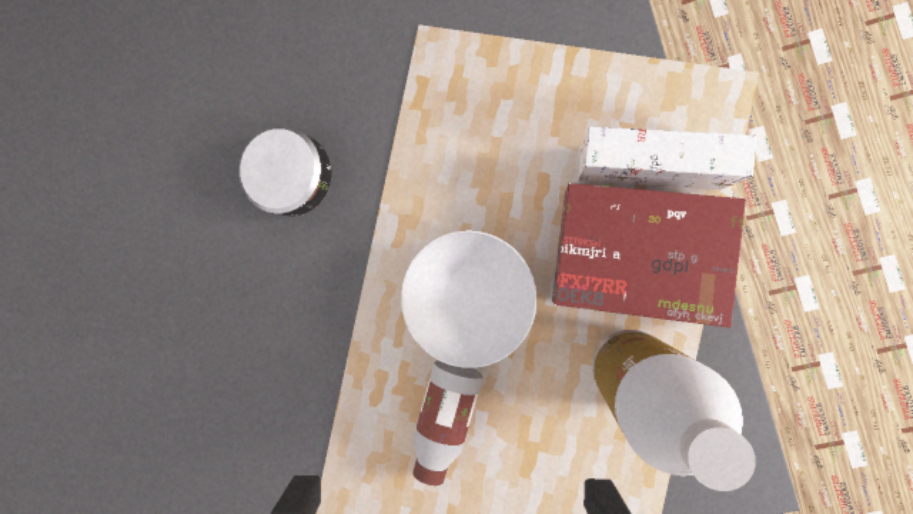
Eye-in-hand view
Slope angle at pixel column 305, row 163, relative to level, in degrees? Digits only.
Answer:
1
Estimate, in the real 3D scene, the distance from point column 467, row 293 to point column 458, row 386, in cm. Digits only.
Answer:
8.9
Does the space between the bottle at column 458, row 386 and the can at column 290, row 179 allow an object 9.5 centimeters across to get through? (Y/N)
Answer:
Y
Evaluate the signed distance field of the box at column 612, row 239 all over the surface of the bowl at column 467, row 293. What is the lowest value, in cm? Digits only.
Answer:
1.4
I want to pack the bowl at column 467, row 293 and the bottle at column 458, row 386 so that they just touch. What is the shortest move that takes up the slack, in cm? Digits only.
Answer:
0.6
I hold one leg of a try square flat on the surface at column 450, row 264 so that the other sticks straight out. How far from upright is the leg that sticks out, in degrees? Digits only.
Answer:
36
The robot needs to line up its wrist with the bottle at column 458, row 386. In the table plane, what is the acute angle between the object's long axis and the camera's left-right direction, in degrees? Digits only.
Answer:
74
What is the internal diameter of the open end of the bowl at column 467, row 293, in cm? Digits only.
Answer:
11.8
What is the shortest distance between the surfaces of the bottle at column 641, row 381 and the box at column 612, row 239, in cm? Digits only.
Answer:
1.6
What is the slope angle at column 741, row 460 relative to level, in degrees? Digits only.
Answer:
0
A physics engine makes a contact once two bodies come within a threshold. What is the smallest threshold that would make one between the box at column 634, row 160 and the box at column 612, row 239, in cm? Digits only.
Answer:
1.3
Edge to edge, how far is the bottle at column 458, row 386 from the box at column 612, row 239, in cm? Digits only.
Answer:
9.3
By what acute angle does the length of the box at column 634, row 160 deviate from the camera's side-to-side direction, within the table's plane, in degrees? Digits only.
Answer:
6
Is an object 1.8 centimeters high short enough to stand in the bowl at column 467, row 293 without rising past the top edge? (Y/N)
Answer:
Y
